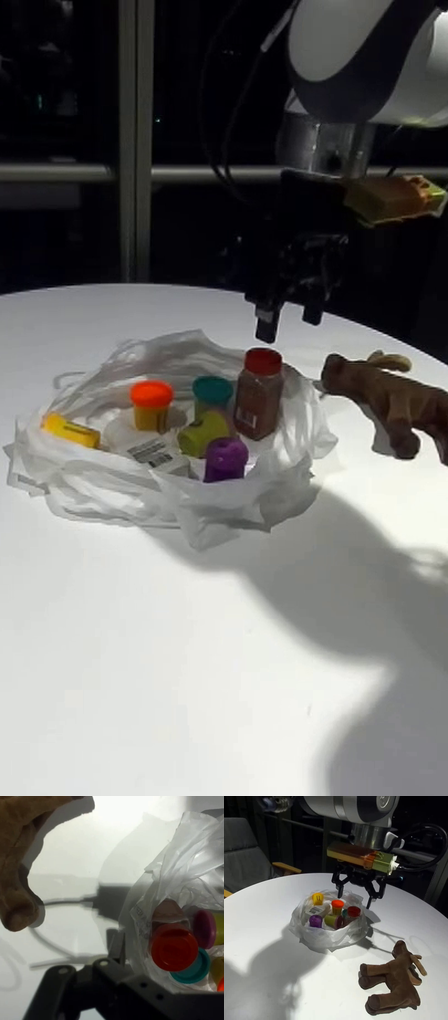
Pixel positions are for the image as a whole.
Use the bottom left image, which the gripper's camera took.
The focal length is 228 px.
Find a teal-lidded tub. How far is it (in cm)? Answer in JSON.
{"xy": [192, 970], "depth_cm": 27.9}
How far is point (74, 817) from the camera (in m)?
0.27
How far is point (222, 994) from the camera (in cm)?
9.5
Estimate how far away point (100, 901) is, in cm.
29.8
